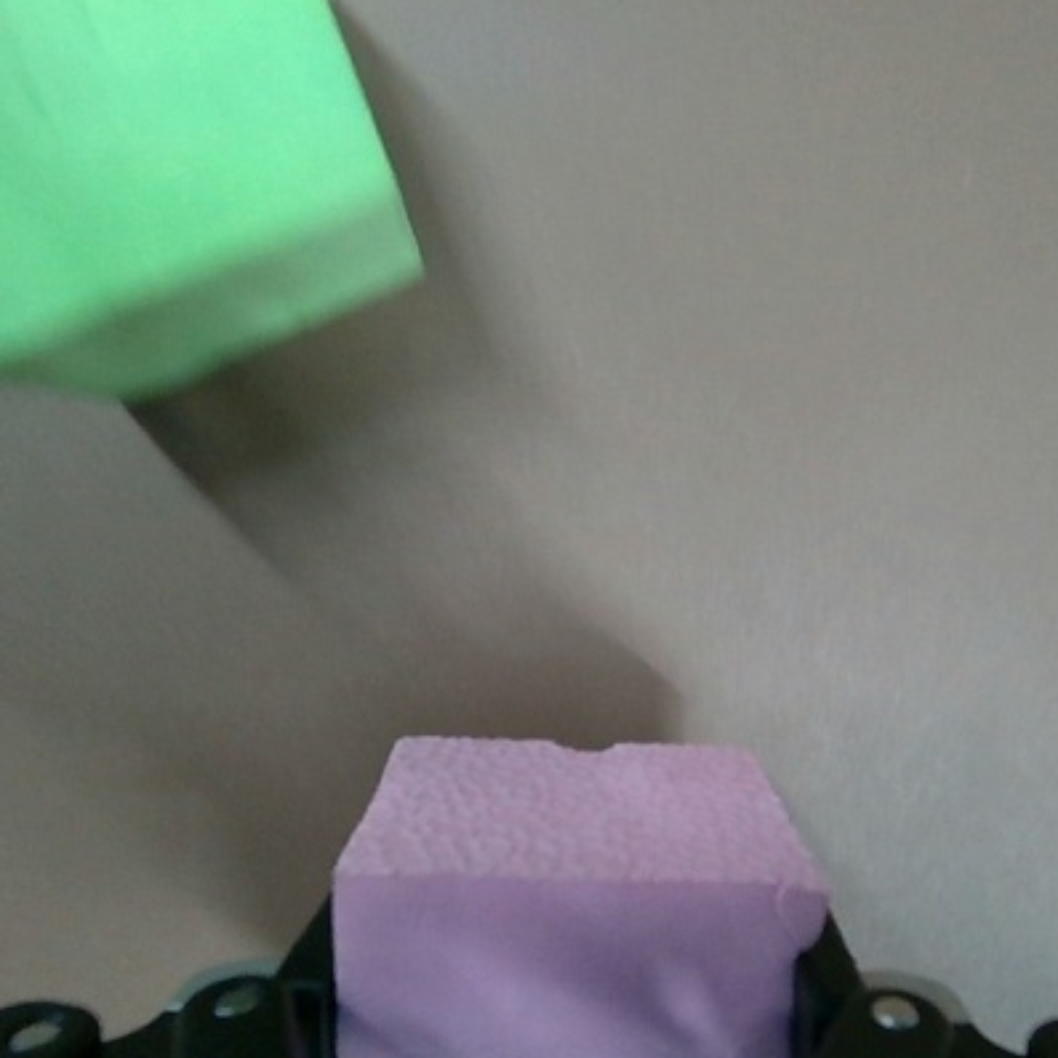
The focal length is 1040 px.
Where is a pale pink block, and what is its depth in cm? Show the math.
Position in the image: (571, 928)
Edge pixels: (337, 960), (792, 960)
Span in the image = 792 - 337 = 455 px
Physical span ~ 5.3 cm
Distance from the camera = focal length * physical span / span in the image = 1040 * 5.3 / 455 = 12.1 cm
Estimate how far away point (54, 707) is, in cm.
18.5
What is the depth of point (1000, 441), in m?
0.205
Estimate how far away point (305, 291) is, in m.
0.161
